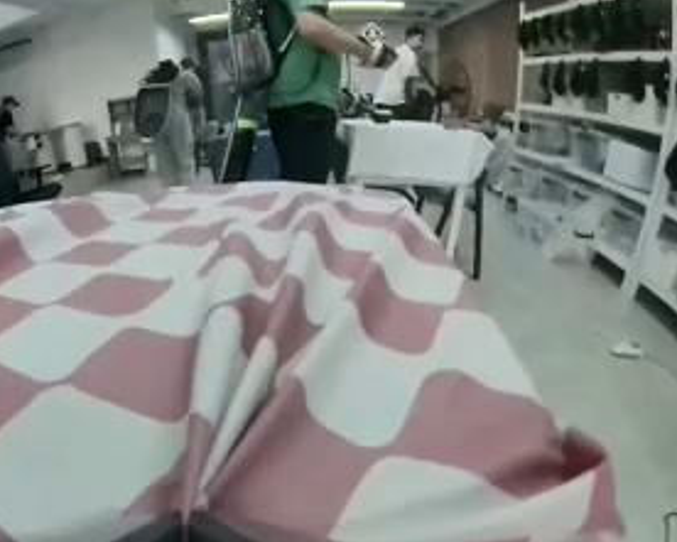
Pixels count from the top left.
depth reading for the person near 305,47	141 centimeters
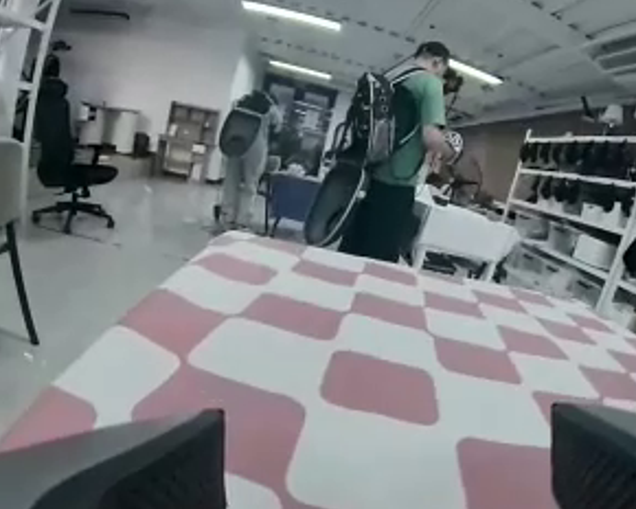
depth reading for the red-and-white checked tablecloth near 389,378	24 centimeters
